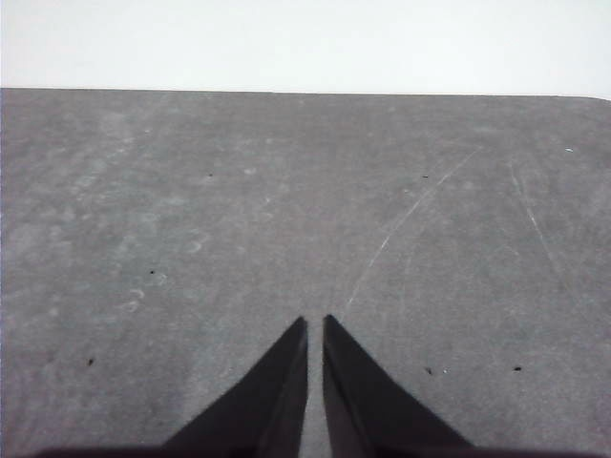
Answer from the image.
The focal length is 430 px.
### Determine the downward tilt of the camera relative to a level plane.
around 34°

